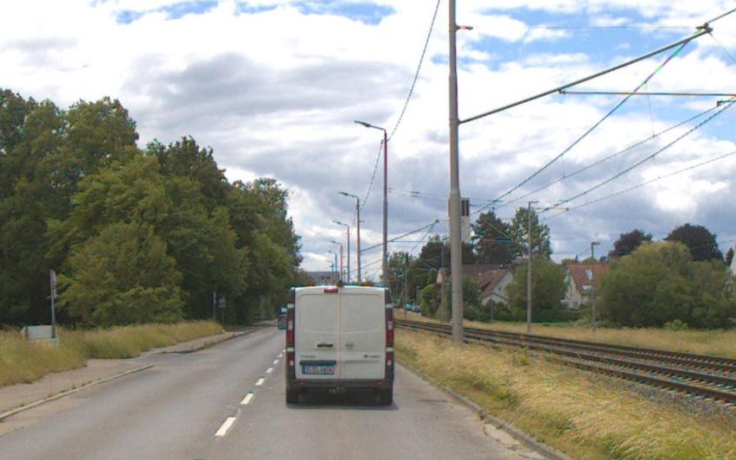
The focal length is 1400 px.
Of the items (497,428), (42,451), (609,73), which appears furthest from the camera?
(609,73)

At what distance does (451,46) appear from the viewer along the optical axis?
97.7ft

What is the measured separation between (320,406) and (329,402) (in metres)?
1.20

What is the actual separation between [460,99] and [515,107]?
122 centimetres

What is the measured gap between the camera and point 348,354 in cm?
2254

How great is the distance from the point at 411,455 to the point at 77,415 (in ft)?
27.5

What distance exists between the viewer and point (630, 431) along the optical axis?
11.7 meters

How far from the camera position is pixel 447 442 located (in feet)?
56.4

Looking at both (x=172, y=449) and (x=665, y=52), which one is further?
(x=665, y=52)

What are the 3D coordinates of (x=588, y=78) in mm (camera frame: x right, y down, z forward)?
(4677, -3062, 29838)

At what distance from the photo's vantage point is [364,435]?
17850 mm

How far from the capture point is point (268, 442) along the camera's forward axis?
16.8m

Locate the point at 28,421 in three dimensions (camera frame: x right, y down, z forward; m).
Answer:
(-5.21, 2.81, 21.33)

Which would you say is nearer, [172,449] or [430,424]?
[172,449]

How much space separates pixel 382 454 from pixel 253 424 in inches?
177

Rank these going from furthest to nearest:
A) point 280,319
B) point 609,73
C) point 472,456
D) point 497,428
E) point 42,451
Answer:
point 609,73
point 280,319
point 497,428
point 42,451
point 472,456

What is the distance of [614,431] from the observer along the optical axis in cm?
1247

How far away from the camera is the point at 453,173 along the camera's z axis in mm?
29581

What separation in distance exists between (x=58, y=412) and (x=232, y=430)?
5.69m

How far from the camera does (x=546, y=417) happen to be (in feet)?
52.8

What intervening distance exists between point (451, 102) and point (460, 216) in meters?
2.32

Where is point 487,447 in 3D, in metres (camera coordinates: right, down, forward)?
(1.42, 2.46, 16.48)

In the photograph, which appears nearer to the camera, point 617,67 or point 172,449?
point 172,449
